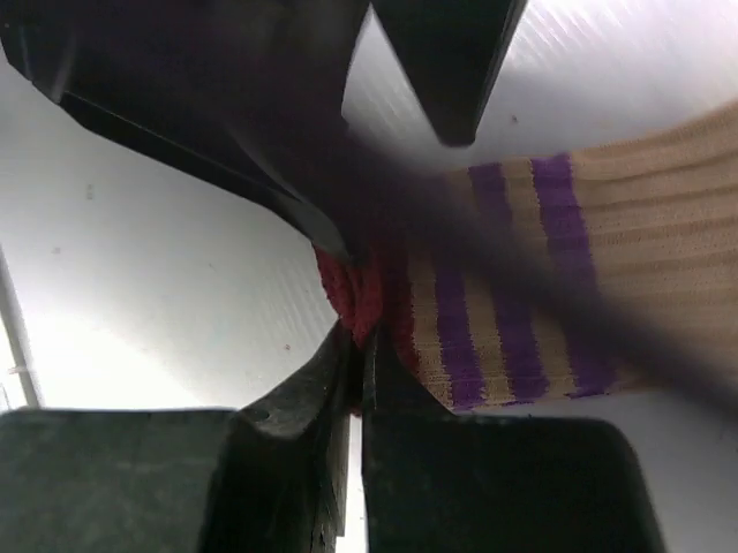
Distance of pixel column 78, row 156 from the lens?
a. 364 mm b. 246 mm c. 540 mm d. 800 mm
b.

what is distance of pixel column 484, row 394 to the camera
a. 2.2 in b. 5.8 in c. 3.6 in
b.

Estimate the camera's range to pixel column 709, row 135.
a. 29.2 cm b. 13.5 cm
b.

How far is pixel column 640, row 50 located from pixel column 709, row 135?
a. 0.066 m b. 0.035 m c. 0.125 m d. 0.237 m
b.

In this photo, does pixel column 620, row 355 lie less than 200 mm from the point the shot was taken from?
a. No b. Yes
b.

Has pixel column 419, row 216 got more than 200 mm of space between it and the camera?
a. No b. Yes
a.

